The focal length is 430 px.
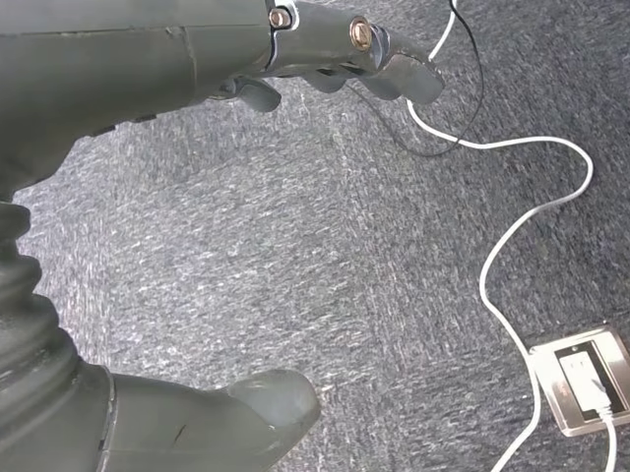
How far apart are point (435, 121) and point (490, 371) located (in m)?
0.405

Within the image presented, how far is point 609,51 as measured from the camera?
64.5 centimetres

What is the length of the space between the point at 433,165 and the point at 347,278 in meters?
0.230

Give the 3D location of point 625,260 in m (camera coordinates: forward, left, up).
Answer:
(0.536, -0.412, -0.032)

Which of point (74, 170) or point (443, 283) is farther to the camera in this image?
point (74, 170)

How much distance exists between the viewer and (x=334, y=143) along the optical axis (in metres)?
0.763

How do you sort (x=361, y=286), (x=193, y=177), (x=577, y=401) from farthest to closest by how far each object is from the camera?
(x=193, y=177)
(x=361, y=286)
(x=577, y=401)

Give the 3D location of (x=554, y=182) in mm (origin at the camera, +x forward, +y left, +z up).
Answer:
(603, -353, 79)

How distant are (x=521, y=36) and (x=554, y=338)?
1.677 feet

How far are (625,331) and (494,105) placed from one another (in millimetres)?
387

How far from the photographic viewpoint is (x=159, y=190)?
874 mm

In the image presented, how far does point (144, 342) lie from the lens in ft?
2.508

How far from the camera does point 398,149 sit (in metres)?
0.711

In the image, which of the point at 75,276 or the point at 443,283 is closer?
the point at 443,283

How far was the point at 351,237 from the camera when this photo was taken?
68.8cm

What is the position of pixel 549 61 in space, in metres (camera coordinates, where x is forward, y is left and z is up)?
(0.672, -0.388, 0.289)

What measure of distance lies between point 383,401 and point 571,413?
234mm

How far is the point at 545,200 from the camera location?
0.599 m

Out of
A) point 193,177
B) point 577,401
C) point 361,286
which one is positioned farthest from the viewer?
point 193,177

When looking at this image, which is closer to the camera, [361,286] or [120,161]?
[361,286]

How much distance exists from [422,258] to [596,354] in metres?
0.254

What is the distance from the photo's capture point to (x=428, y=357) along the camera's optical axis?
22.96 inches

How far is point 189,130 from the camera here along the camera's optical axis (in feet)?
2.958
